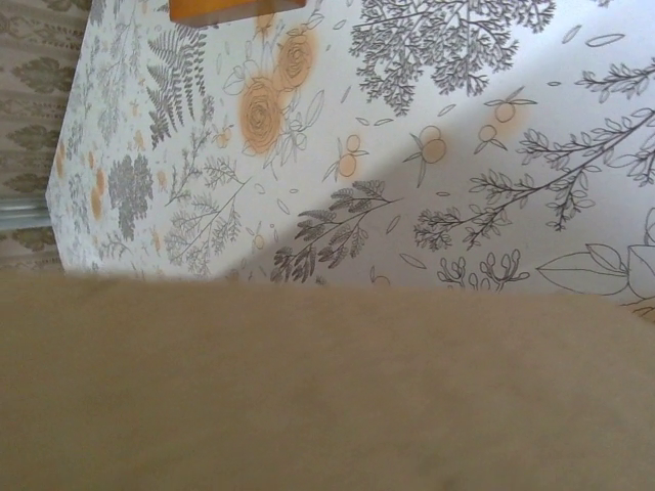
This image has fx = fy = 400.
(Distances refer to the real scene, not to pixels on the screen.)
The vector from pixel (185, 206) to pixel (146, 17) has a length of 6.4 in.
The segment joining pixel (76, 266) and pixel (144, 227) has a length of 12.6 in.
The distance separating pixel (381, 14) and pixel (126, 18) is roughly 11.9 in.
